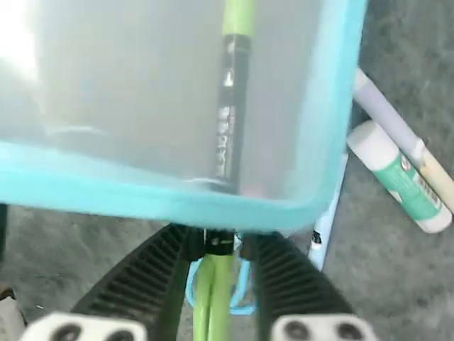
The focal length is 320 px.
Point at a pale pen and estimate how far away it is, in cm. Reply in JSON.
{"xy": [383, 106], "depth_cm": 18.3}
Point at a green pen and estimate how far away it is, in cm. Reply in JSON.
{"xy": [212, 298], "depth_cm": 13.6}
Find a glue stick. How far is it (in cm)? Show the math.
Position in the image: (398, 177)
Edge pixels: (387, 189), (413, 167)
Apparent size = √((413 − 387)² + (189 − 167)²) = 34 px
Actual size ≈ 2.0 cm
Distance from the camera = focal length × actual size / apparent size = 320 × 2.0 / 34 = 18.8 cm
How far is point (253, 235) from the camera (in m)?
0.116
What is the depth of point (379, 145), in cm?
19.3
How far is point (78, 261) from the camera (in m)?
0.231
